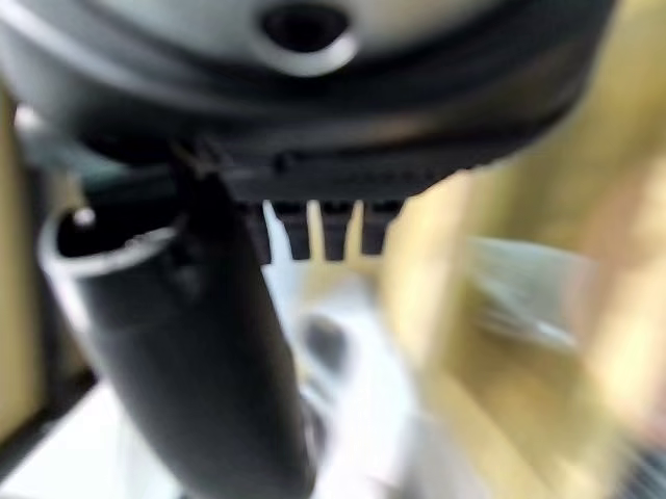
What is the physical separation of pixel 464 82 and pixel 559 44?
0.042ft

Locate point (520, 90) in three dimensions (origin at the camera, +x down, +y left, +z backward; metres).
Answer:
(-0.026, -0.029, -0.049)

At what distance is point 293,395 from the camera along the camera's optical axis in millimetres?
88

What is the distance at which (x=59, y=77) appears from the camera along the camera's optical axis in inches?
1.67

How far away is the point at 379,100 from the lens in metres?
0.047

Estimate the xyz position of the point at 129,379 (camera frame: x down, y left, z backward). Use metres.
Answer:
(0.024, 0.040, -0.063)

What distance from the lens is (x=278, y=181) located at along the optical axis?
0.214ft

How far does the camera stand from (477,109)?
0.050 metres

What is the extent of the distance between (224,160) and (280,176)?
0.036 ft

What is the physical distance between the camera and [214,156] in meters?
0.057

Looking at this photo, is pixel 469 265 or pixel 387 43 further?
pixel 469 265

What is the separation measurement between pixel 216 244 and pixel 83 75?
0.031 metres

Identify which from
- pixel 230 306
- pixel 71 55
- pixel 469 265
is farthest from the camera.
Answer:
pixel 469 265

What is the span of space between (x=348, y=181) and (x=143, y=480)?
1.158 feet

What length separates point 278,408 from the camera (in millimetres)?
81

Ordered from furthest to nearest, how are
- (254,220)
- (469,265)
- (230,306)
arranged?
(469,265), (254,220), (230,306)

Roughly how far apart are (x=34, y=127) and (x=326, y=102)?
45mm

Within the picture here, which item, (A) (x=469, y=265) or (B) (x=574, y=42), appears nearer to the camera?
(B) (x=574, y=42)

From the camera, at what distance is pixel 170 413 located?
0.220ft

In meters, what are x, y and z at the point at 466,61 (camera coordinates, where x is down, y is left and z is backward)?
(-0.028, -0.019, -0.044)

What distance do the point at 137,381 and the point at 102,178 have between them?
39mm

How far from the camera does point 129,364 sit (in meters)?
0.061

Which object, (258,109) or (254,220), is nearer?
(258,109)
